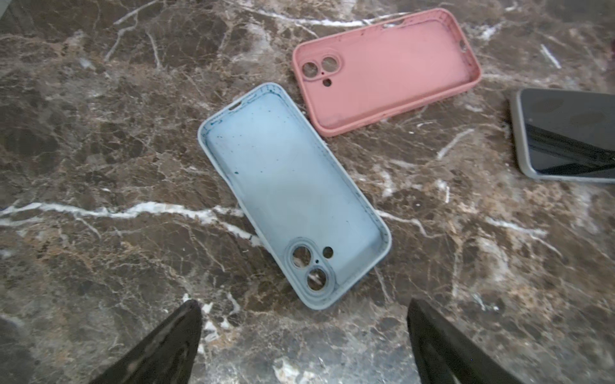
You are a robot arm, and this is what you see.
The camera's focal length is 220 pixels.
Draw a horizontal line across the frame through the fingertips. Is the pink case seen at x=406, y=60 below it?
No.
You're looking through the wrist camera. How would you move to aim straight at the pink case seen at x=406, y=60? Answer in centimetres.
9.1 cm right and 9.9 cm up in the tool frame.
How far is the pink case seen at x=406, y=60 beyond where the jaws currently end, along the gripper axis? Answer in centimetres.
The pink case seen at x=406, y=60: 15.1 cm.
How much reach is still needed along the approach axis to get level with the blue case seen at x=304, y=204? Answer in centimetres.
Close to 7.6 cm.
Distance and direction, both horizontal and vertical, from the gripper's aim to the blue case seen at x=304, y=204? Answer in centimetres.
You'd go 0.2 cm right and 0.9 cm up.
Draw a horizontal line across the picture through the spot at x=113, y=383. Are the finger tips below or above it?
In the picture, the finger tips are above the spot at x=113, y=383.
